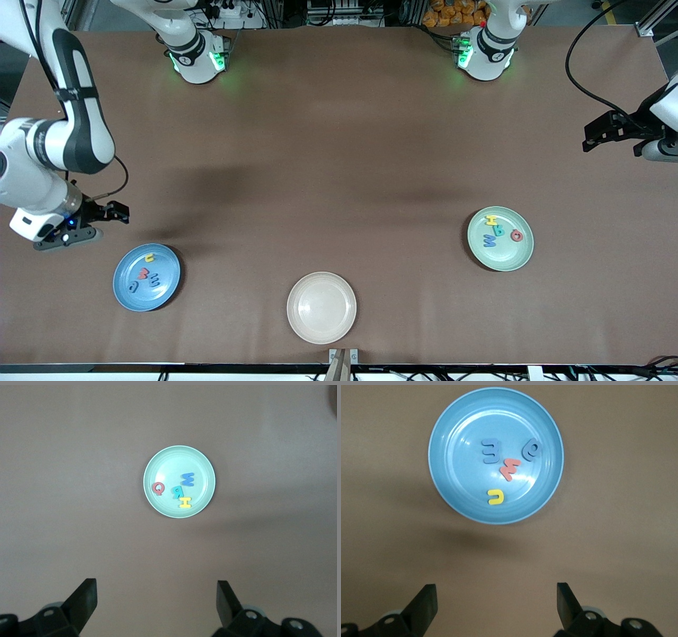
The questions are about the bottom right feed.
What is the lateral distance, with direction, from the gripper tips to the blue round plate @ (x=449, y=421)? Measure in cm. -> Left by 7.7 cm
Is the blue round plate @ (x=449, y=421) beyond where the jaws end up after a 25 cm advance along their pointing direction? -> No
